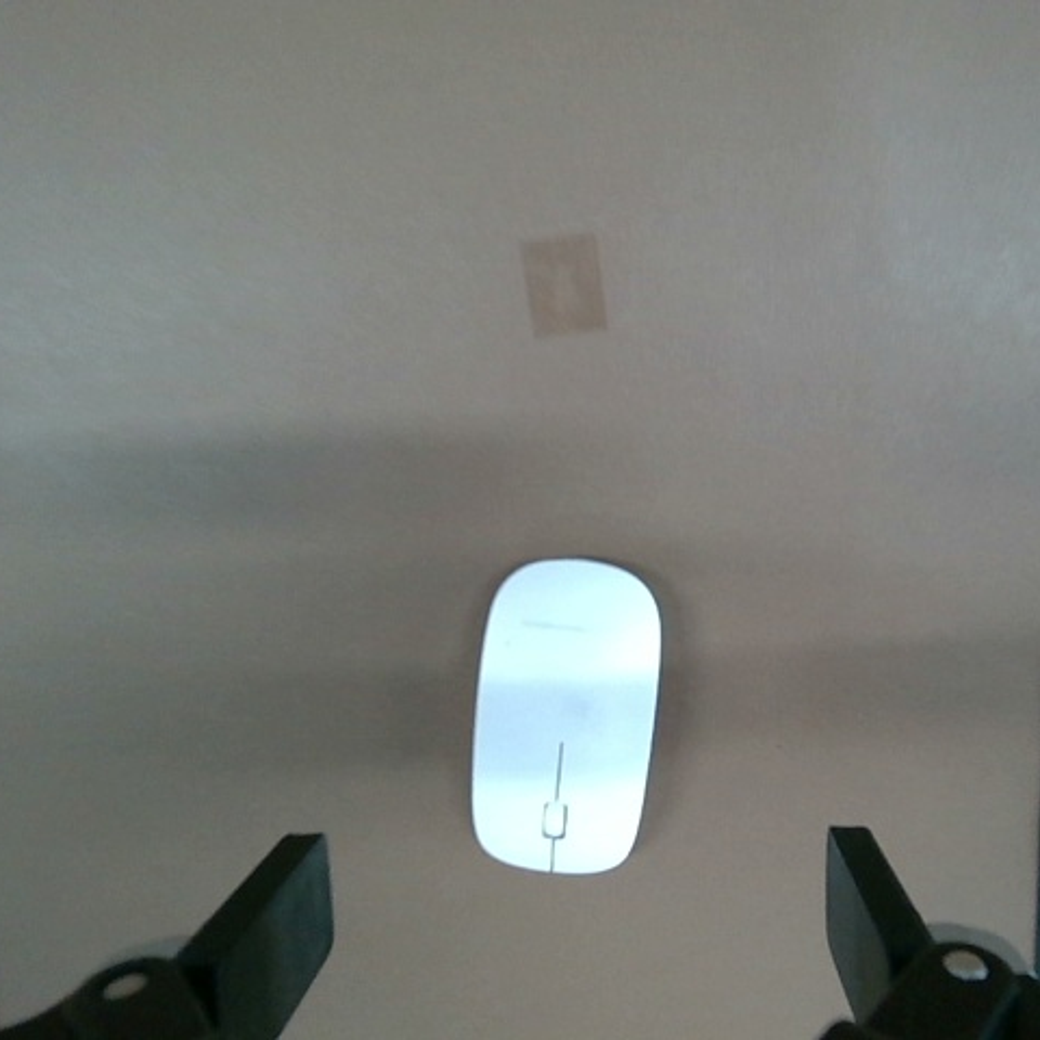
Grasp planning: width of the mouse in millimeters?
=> Just about 62 mm.
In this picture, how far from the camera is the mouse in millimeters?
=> Depth: 285 mm.
